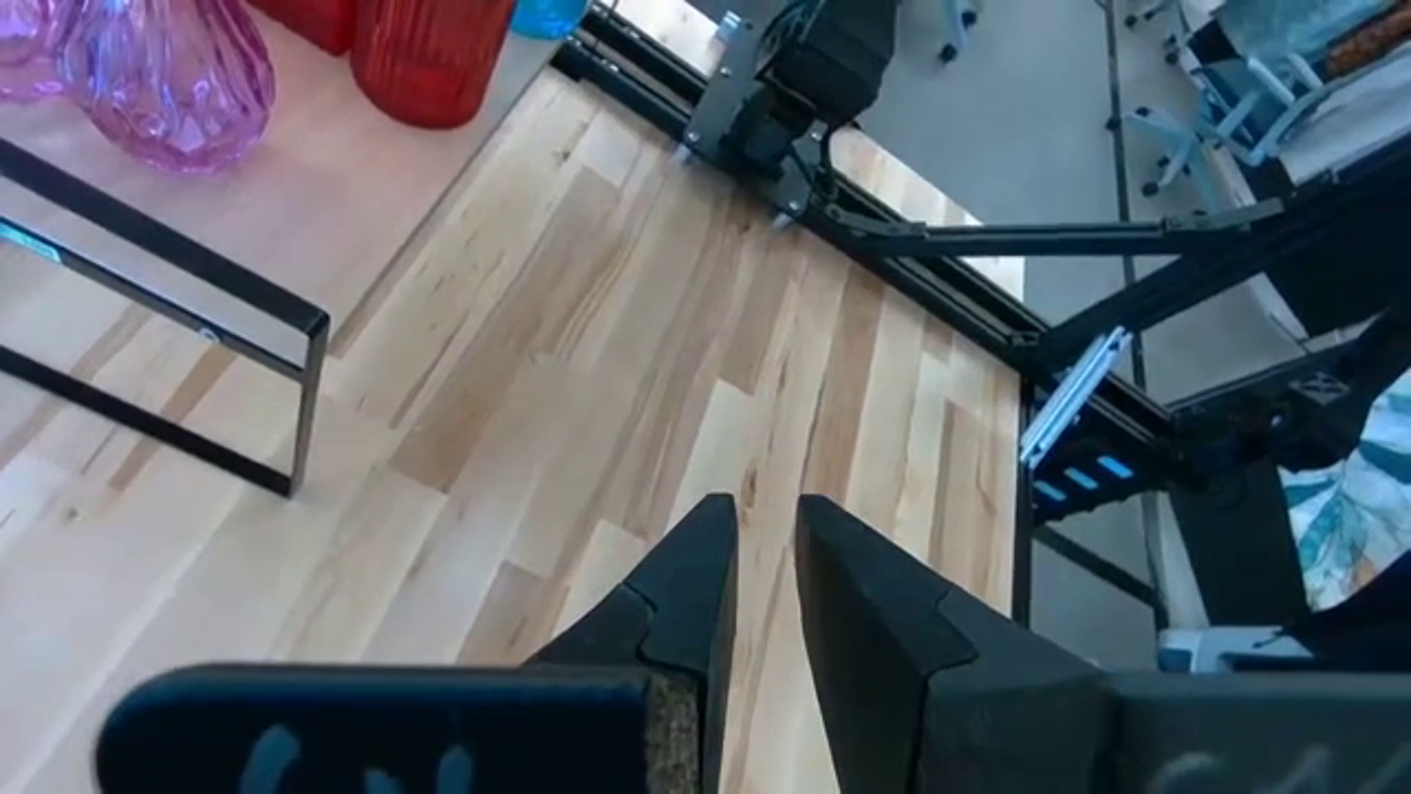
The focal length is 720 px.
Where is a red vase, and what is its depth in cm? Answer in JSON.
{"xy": [428, 43], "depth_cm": 29.6}
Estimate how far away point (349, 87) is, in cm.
31.9
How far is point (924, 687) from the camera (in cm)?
6.0
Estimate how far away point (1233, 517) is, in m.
2.229
